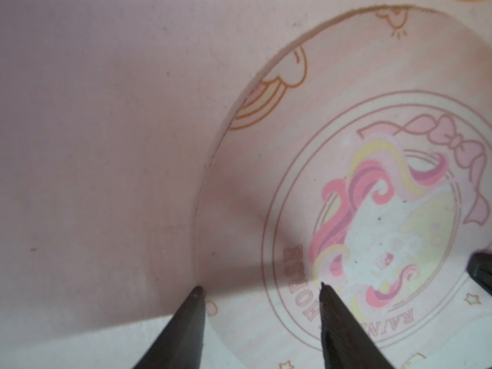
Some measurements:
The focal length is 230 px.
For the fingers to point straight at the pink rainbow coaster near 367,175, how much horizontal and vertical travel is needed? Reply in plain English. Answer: 46 mm right and 43 mm up in the gripper frame.
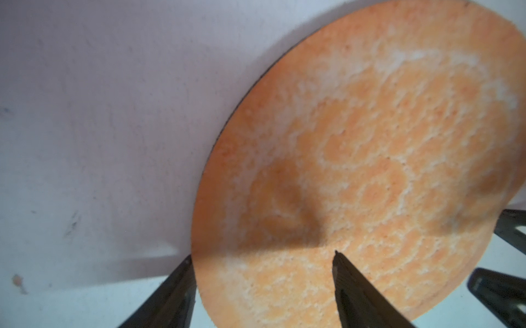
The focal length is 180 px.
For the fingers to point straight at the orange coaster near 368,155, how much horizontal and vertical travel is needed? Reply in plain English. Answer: 50 mm right and 51 mm up in the gripper frame.
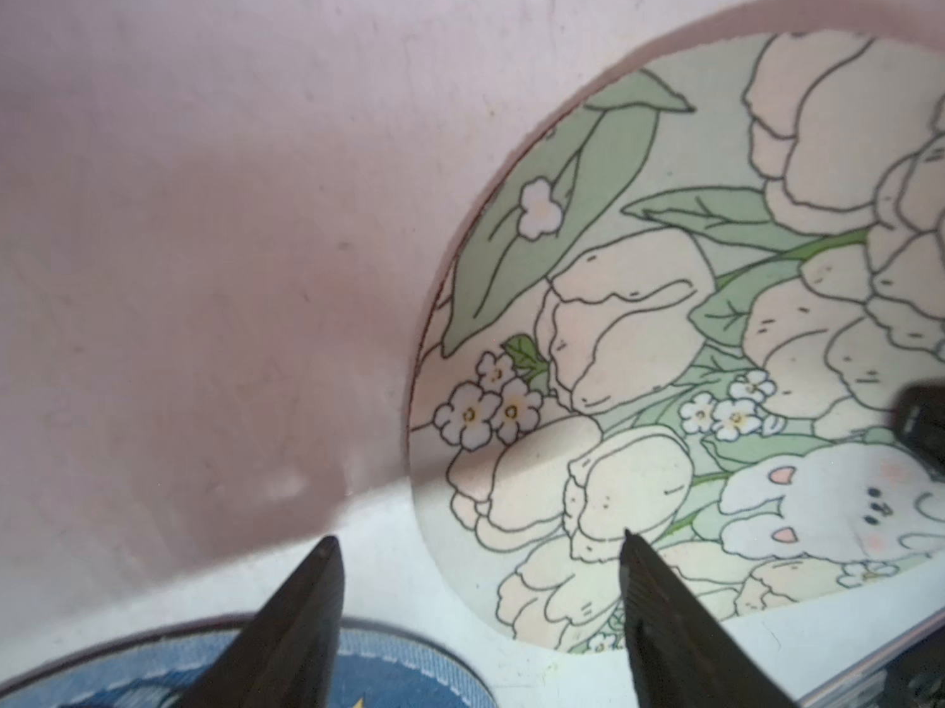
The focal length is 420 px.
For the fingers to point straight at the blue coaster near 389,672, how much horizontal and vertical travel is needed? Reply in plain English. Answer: 25 mm left and 51 mm down in the gripper frame.
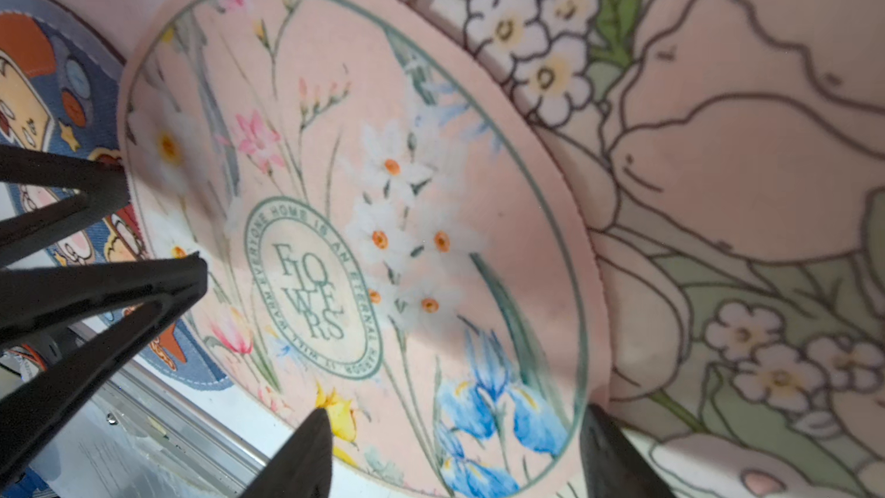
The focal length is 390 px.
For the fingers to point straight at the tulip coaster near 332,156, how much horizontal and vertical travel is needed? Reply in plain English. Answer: 37 mm left and 51 mm up in the gripper frame.
